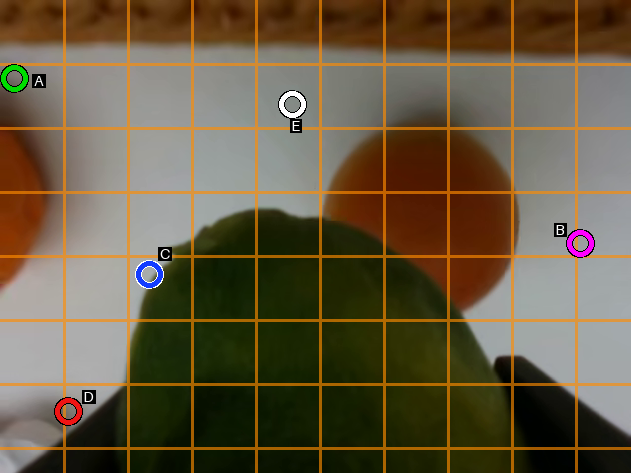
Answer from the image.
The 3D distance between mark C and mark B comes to 170 mm.
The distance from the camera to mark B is 226 mm.
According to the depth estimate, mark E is 220 mm from the camera.
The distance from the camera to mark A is 227 mm.
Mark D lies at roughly 272 mm from the camera.
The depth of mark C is 247 mm.
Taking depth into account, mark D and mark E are 172 mm apart.
